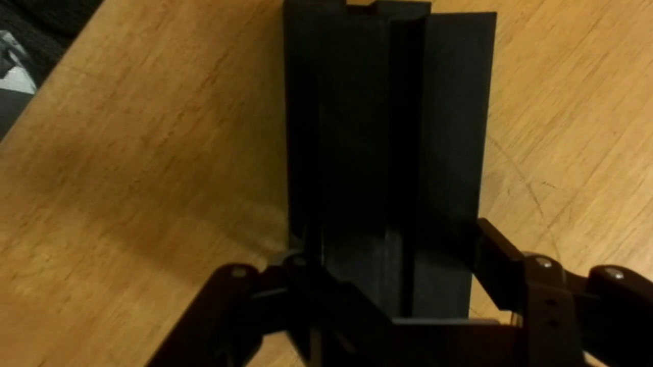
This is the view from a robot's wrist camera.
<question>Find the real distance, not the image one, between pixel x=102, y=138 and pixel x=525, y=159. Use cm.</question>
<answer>21.5 cm</answer>
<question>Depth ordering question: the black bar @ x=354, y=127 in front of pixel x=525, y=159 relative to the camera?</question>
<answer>Yes</answer>
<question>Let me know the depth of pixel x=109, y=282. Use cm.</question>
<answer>18.1 cm</answer>
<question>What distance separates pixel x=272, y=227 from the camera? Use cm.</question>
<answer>19.2 cm</answer>
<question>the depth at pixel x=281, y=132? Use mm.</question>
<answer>181 mm</answer>
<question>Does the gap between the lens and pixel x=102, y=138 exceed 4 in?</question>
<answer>Yes</answer>
